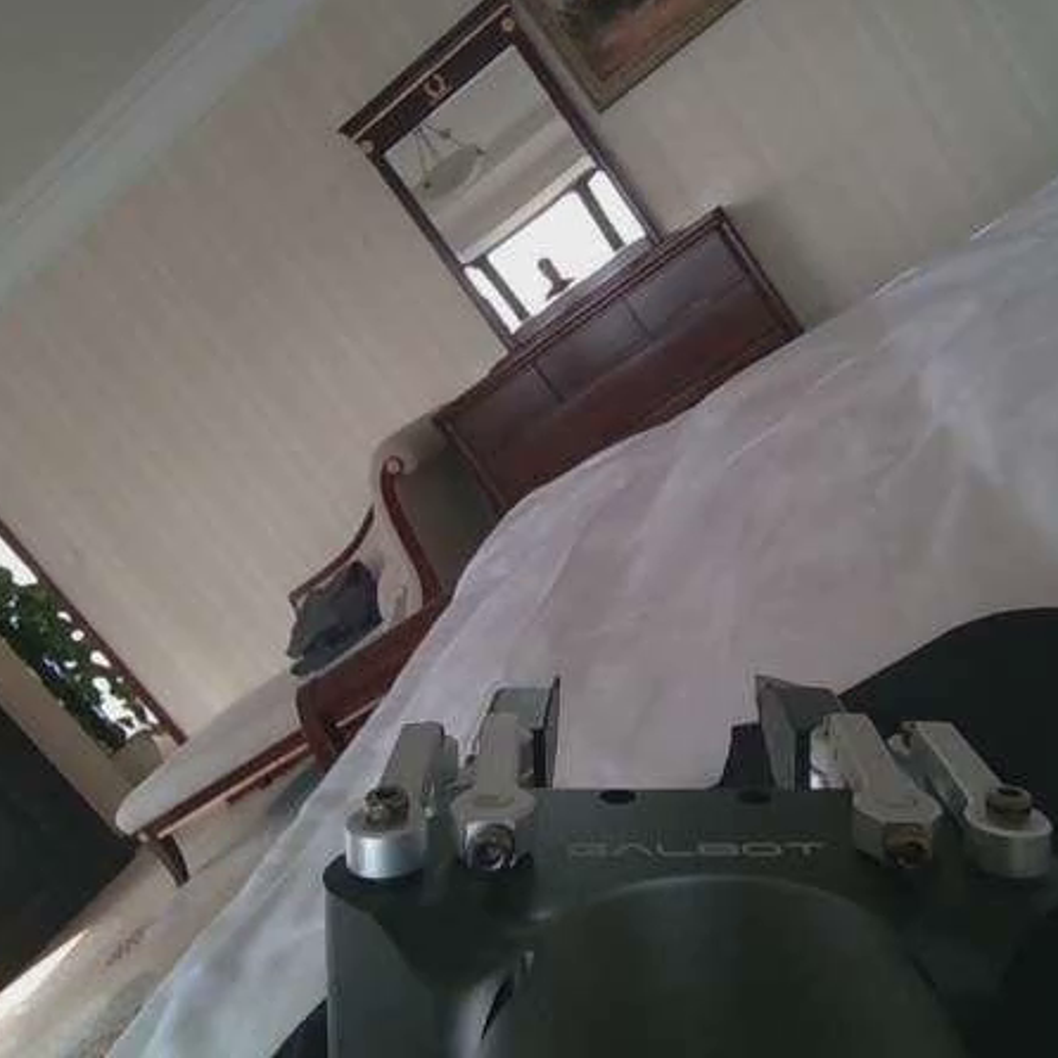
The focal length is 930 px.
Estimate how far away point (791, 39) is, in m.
3.051
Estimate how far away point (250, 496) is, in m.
3.807
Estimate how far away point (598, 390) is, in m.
2.990
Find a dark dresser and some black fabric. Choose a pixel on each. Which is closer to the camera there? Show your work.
Dark dresser: at (653, 340), depth ≈ 292.1 cm
Black fabric: at (340, 613), depth ≈ 325.1 cm
Comparison: 292.1 < 325.1
Answer: dark dresser
